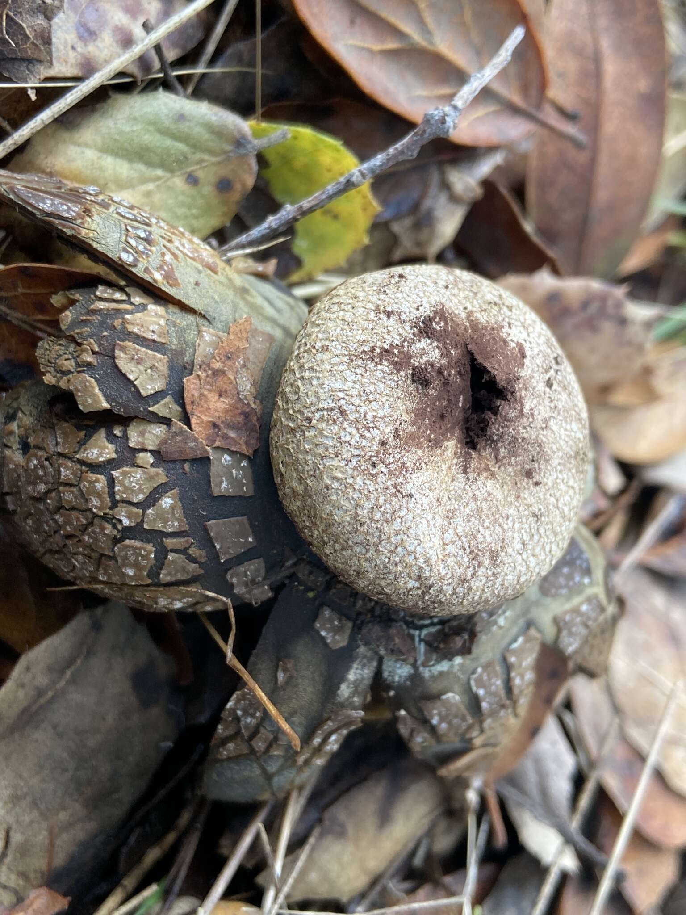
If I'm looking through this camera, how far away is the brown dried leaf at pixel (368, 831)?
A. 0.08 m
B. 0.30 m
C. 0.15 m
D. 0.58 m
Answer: C. 0.15 m
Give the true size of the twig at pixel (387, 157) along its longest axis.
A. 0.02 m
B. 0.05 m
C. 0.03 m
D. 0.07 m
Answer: B. 0.05 m
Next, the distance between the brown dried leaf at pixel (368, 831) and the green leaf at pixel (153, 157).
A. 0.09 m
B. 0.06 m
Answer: A. 0.09 m
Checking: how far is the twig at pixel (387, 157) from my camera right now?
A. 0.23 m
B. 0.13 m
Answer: B. 0.13 m
